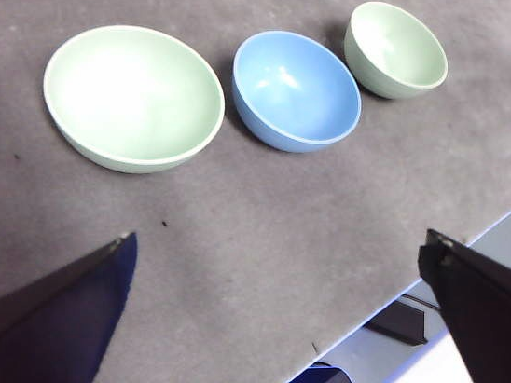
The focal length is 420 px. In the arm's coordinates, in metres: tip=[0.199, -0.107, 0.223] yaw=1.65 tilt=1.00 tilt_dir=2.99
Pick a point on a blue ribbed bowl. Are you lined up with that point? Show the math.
Blue ribbed bowl: at (295, 89)
Spot straight below the gripper: (177, 361)
Offset right in the picture ≈ 0.089 m
Offset up in the picture ≈ 0.280 m
Picture right, in the arm's axes = (cos(yaw), sin(yaw)) = (cos(1.65), sin(1.65)) = (-0.079, 0.997)
Picture up, in the arm's axes = (-sin(yaw), cos(yaw)) = (-0.997, -0.079)
Move = offset right * picture right + offset up * picture up = 0.089 * (-0.079, 0.997) + 0.280 * (-0.997, -0.079) = (-0.286, 0.067) m
Target = tip + move = (0.199, -0.107) + (-0.286, 0.067) = (-0.087, -0.040) m
Length of the move = sqrt((-0.286)^2 + 0.067^2) = 0.294 m
Lined up (within 0.02 m)? 0.294 >= 0.02, so no
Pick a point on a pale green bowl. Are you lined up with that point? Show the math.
Pale green bowl: at (135, 97)
Spot straight below the gripper: (177, 361)
Offset right in the picture ≈ -0.070 m
Offset up in the picture ≈ 0.215 m
Picture right, in the arm's axes = (cos(yaw), sin(yaw)) = (cos(1.65), sin(1.65)) = (-0.079, 0.997)
Picture up, in the arm's axes = (-sin(yaw), cos(yaw)) = (-0.997, -0.079)
Move = offset right * picture right + offset up * picture up = -0.070 * (-0.079, 0.997) + 0.215 * (-0.997, -0.079) = (-0.209, -0.087) m
Target = tip + move = (0.199, -0.107) + (-0.209, -0.087) = (-0.010, -0.194) m
Length of the move = sqrt((-0.209)^2 + (-0.087)^2) = 0.226 m
Lined up (within 0.02 m)? 0.226 >= 0.02, so no
